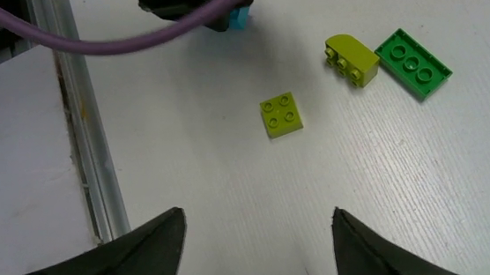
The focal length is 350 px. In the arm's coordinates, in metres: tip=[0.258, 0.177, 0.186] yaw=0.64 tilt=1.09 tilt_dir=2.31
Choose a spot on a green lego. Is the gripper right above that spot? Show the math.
Green lego: pixel (406, 59)
Spot straight below the gripper: (303, 233)
Error right in the image ≈ 0.098 m
Error up in the image ≈ 0.154 m
Image right, in the arm's axes = (cos(yaw), sin(yaw)) = (cos(0.64), sin(0.64)) = (0.802, 0.597)
Image up, in the arm's axes = (-sin(yaw), cos(yaw)) = (-0.597, 0.802)
Move = error right · image right + error up · image up = 0.098 · (0.802, 0.597) + 0.154 · (-0.597, 0.802) = (-0.013, 0.182) m
Goal = tip + move = (0.258, 0.177) + (-0.013, 0.182) = (0.245, 0.359) m
Distance to move = √((-0.013)² + 0.182²) = 0.182 m
Lined up (within 0.02 m)? 0.182 ≥ 0.02, so no
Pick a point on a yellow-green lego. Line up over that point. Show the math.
Yellow-green lego: pixel (355, 63)
Spot straight below the gripper: (303, 233)
Error right in the image ≈ 0.051 m
Error up in the image ≈ 0.144 m
Image right, in the arm's axes = (cos(yaw), sin(yaw)) = (cos(0.64), sin(0.64)) = (0.802, 0.597)
Image up, in the arm's axes = (-sin(yaw), cos(yaw)) = (-0.597, 0.802)
Move = error right · image right + error up · image up = 0.051 · (0.802, 0.597) + 0.144 · (-0.597, 0.802) = (-0.045, 0.146) m
Goal = tip + move = (0.258, 0.177) + (-0.045, 0.146) = (0.213, 0.323) m
Distance to move = √((-0.045)² + 0.146²) = 0.153 m
Lined up to begin with (within 0.02 m)? 0.153 ≥ 0.02, so no
